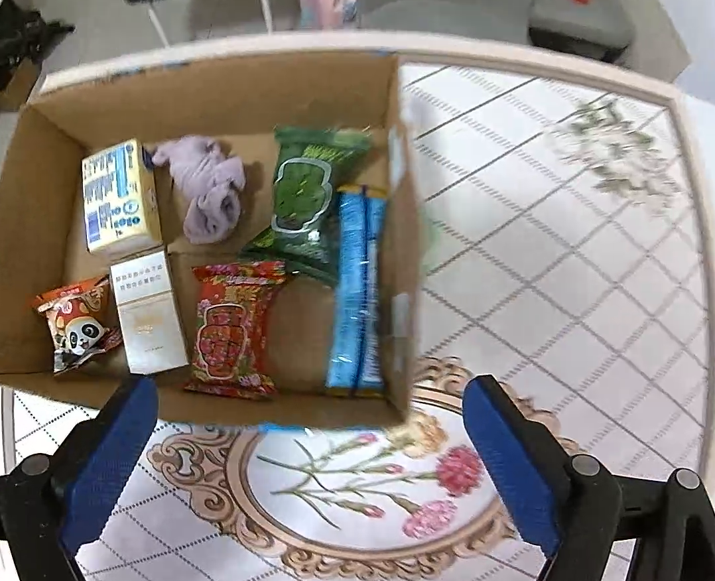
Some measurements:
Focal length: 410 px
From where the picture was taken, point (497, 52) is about 15.4 inches away.
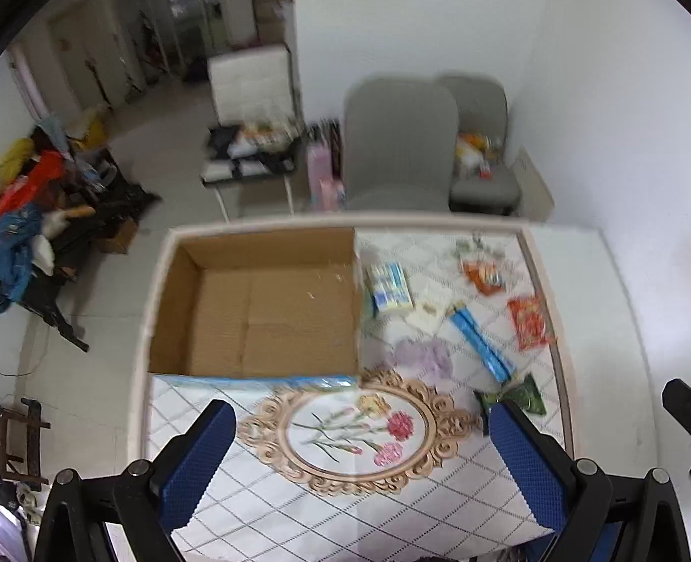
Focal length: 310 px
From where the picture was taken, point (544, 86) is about 34.3 inches away.
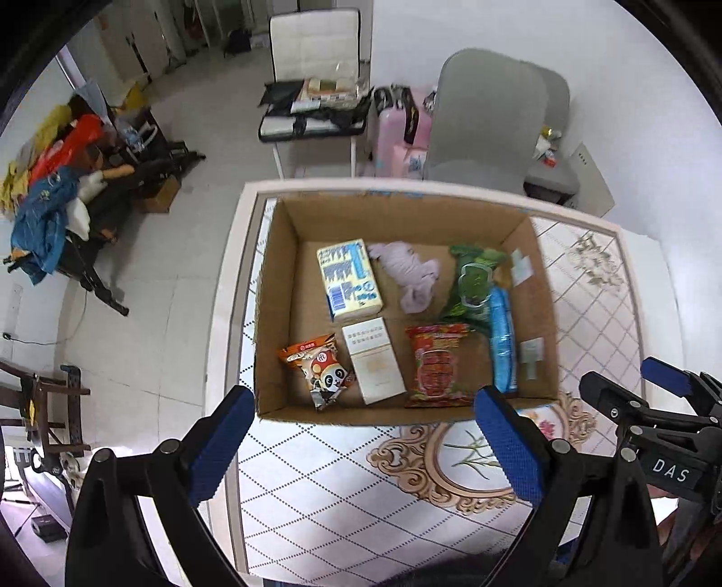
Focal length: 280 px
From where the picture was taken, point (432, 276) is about 14.1 inches away.
